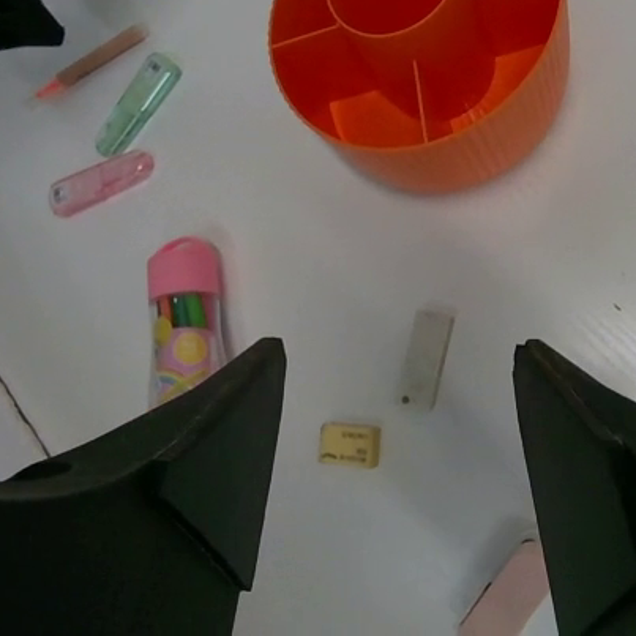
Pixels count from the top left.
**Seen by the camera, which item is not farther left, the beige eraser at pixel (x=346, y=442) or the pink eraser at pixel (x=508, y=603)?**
the pink eraser

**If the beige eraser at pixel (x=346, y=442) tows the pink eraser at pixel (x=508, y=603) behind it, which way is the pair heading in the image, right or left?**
left

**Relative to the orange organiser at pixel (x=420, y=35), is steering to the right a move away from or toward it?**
toward

